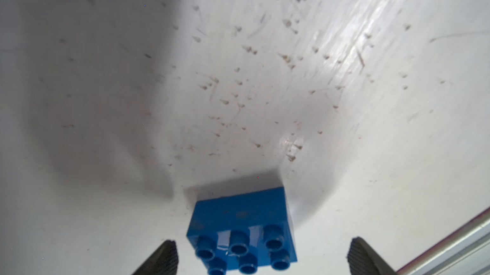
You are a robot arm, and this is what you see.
Would you say the loose blue brick located at (242, 221) is wider than 9.6 cm?
Answer: Nope.
